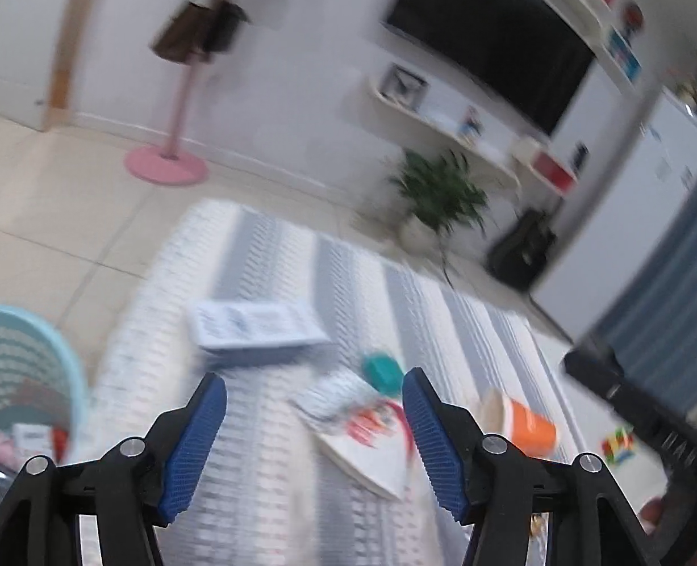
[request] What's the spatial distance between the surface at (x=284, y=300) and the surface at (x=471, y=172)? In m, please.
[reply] 1.617 meters
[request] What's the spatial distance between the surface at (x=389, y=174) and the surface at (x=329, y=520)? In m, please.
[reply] 1.647 meters
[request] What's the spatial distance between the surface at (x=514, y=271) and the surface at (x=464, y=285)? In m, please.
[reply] 0.501 meters
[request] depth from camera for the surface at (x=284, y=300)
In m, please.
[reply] 0.415 meters
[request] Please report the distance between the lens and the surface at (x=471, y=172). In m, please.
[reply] 1.722 meters
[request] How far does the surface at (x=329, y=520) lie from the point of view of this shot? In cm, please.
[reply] 23.7 centimeters
